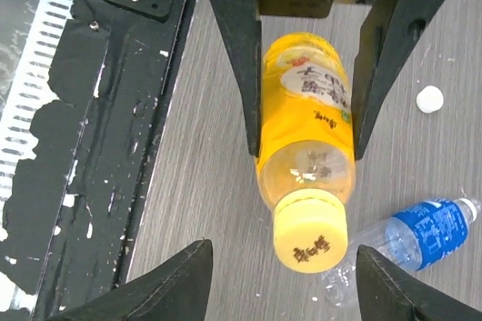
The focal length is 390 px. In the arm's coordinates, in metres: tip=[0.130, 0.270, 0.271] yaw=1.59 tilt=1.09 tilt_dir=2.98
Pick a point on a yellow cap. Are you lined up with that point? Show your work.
Yellow cap: at (311, 229)
Spot straight below the gripper: (277, 252)
Error right in the image ~ 0.011 m
Error up in the image ~ 0.009 m
Image right, in the arm's axes = (cos(yaw), sin(yaw)) = (cos(1.59), sin(1.59)) = (-0.019, 1.000)
Image up, in the arm's axes = (-sin(yaw), cos(yaw)) = (-1.000, -0.019)
Move = error right * image right + error up * image up = 0.011 * (-0.019, 1.000) + 0.009 * (-1.000, -0.019) = (-0.009, 0.011) m
New position = tip + move = (0.130, 0.270) + (-0.009, 0.011) = (0.121, 0.281) m
Length of the move = sqrt((-0.009)**2 + 0.011**2) = 0.014 m
Lined up (within 0.02 m)? 0.014 < 0.02, so yes
